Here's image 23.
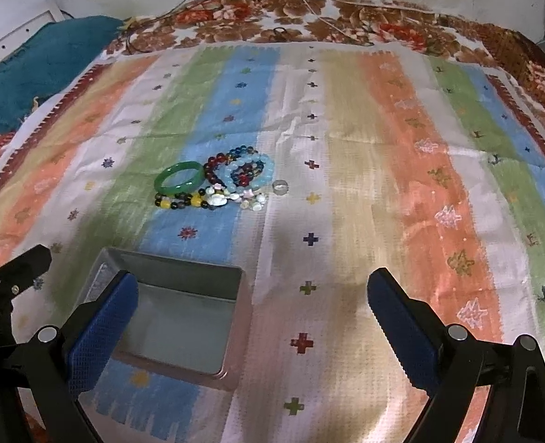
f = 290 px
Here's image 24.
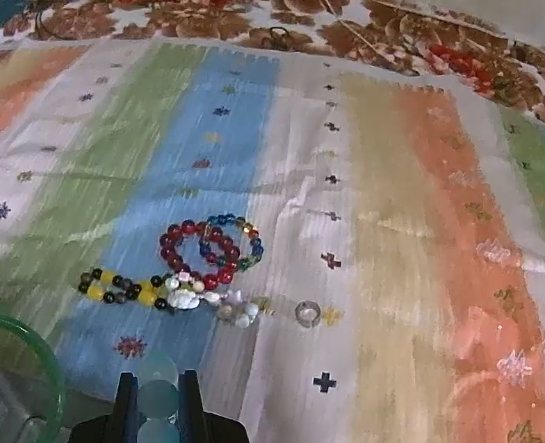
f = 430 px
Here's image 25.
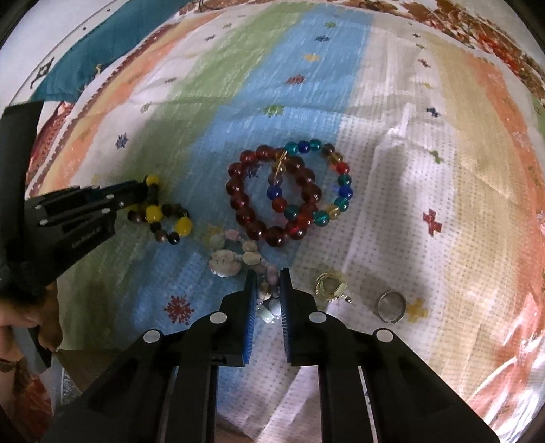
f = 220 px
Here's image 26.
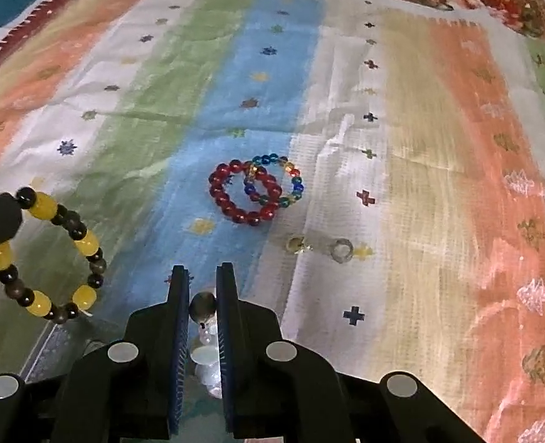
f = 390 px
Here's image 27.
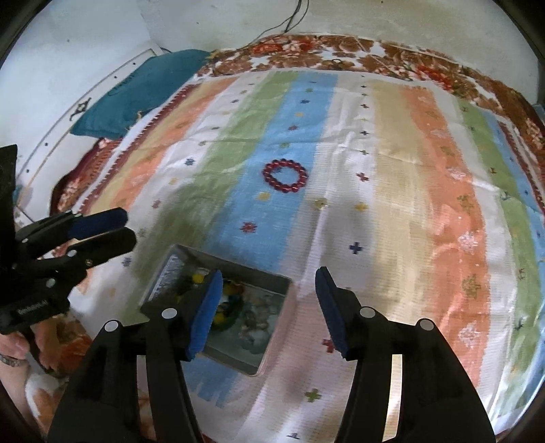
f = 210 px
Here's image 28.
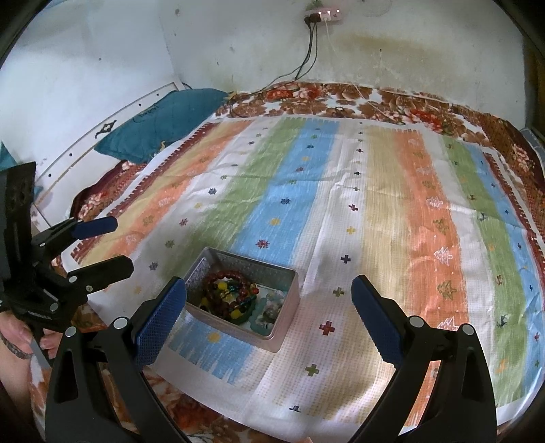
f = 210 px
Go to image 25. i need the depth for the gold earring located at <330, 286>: 12cm.
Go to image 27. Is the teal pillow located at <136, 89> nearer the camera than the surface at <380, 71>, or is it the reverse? The surface at <380, 71>.
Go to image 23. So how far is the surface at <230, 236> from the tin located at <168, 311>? 11cm.
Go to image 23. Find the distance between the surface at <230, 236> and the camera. 33cm.
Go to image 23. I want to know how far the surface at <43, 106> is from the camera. 57cm.
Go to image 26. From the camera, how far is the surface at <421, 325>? 29cm.
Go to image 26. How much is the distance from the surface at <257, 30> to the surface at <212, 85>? 15cm.
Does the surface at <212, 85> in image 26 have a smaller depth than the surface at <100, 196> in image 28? Yes.
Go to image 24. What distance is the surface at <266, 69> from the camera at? 66cm.
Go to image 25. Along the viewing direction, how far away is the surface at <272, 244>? 13cm.
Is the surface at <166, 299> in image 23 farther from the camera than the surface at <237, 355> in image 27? Yes.
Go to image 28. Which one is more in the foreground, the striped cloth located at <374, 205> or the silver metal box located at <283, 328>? The silver metal box.
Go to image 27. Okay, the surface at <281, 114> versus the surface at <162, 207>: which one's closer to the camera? The surface at <162, 207>.
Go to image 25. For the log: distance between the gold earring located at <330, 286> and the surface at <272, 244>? 4cm.
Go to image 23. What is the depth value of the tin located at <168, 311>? 27cm.
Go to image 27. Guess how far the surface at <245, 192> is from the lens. 32cm.
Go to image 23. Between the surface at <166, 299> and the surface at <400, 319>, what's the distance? 25cm.
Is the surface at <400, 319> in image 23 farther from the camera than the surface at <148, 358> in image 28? Yes.
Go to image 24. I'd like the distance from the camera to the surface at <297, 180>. 45cm.
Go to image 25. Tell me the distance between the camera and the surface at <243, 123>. 18cm.
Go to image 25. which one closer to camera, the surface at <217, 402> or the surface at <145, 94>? The surface at <217, 402>.
